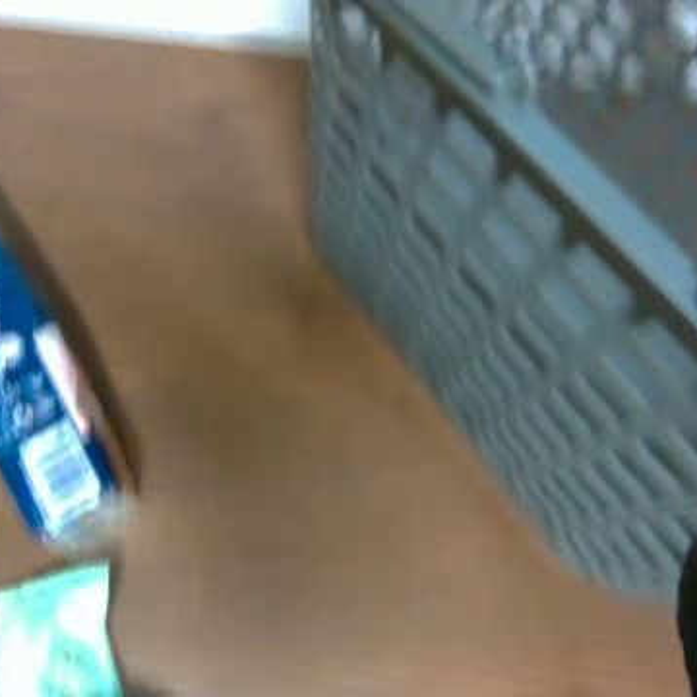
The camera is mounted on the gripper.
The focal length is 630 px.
<question>If you stood beside the camera facing the same way as the lens, which side is the pale teal wipes packet at (45, 649) on, left or right?
(A) left (B) right</question>
<answer>(A)</answer>
<question>Sliding the blue packet at (33, 399) straight sideways out of the frame, which way is the longer trip, left or right?
(A) right (B) left</question>
<answer>(A)</answer>
<question>If this image loads line by line from the bottom up, which of the blue packet at (33, 399) or the pale teal wipes packet at (45, 649) appears on screen first?
(A) the pale teal wipes packet (B) the blue packet</question>
<answer>(A)</answer>
<question>If this photo were flipped horizontally, would the pale teal wipes packet at (45, 649) appear on the left or right side of the gripper?
(A) left (B) right</question>
<answer>(B)</answer>
<question>Someone facing the camera is told to glance toward the blue packet at (33, 399). With 12 o'clock straight ahead, should they glance nearer 3 o'clock or 9 o'clock?
(A) 9 o'clock (B) 3 o'clock</question>
<answer>(B)</answer>
